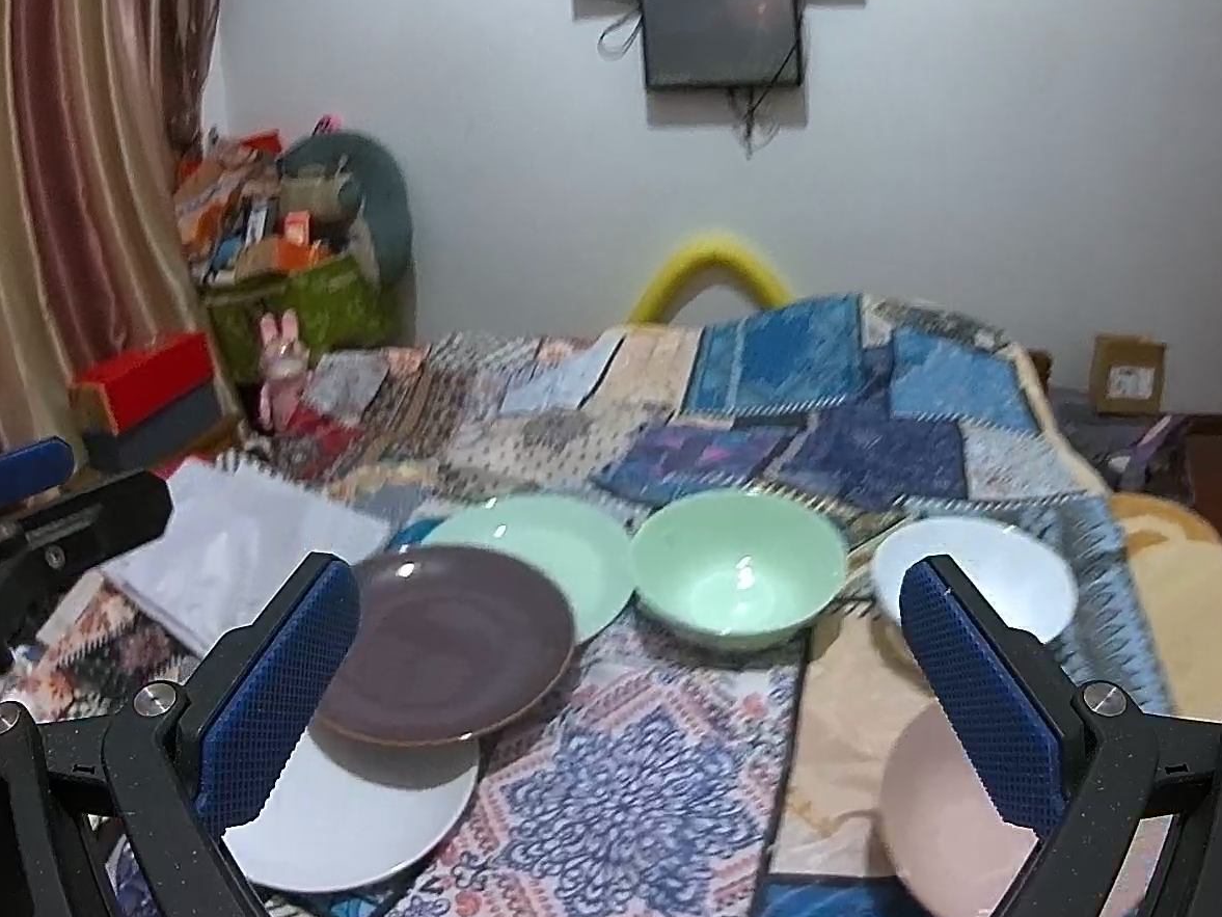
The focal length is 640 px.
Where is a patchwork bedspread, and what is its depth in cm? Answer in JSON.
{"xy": [660, 865], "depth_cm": 24.4}
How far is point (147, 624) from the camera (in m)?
0.606
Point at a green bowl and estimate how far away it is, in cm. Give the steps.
Pixel: (736, 569)
Endpoints: (634, 570), (845, 570)
Size in pixels = 845 - 634 = 211 px
Physical size ≈ 14.0 cm
Depth = focal length * physical size / size in pixels = 640 * 14.0 / 211 = 42.5 cm
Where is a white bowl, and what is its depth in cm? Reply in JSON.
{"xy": [1019, 574], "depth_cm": 38.3}
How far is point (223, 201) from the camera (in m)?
1.592
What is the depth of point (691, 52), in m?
1.425
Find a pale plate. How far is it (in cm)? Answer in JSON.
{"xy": [349, 813], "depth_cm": 28.0}
